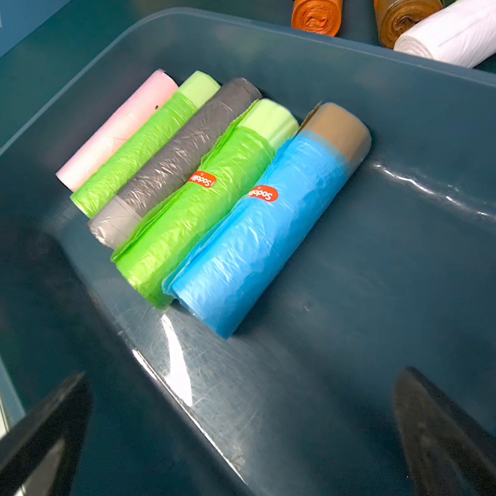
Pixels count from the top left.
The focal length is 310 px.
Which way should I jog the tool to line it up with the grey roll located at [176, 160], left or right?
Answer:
Left
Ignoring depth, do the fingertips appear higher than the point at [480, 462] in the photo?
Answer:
Yes
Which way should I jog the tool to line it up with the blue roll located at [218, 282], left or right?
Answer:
Left
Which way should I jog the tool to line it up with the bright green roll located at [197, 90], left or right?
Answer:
Left
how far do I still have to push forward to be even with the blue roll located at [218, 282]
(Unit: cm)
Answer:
7.4 cm
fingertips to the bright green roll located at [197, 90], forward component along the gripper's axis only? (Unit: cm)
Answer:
21.9 cm
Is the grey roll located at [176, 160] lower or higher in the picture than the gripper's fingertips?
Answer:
Higher
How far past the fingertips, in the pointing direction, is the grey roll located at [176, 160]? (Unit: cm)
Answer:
15.7 cm
